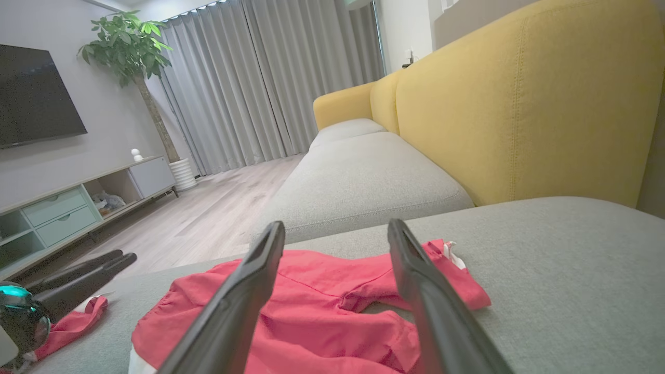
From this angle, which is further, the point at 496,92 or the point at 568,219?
the point at 496,92

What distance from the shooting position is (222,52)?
3273 mm

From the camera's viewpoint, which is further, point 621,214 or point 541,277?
point 621,214

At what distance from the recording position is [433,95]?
0.83m

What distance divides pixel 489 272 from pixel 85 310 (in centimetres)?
53.6

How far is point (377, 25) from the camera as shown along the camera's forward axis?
3054 millimetres

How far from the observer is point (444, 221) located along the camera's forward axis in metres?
0.40

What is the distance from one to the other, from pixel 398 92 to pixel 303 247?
1273 mm

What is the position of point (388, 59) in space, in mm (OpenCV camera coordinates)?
(624, -1669, 2847)

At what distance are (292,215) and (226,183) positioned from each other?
261.6cm

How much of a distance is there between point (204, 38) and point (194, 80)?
543 mm

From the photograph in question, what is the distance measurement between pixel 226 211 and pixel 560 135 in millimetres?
1973

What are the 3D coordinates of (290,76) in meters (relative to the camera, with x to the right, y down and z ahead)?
(-0.567, -1.747, 3.353)

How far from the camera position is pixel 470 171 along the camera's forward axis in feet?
2.12

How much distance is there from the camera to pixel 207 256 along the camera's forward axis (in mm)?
1336

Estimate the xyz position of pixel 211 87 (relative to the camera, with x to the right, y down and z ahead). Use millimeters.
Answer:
(-1660, -1656, 3444)

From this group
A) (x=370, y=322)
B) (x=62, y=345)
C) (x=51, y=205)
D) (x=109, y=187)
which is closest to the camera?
(x=370, y=322)

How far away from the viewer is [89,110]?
2.37 metres

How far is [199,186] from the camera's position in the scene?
3.19m

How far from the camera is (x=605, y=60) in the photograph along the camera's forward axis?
410 millimetres

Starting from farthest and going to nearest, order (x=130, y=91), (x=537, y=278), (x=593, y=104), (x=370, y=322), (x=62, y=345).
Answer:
(x=130, y=91)
(x=593, y=104)
(x=62, y=345)
(x=537, y=278)
(x=370, y=322)

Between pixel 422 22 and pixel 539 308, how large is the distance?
1.93 metres
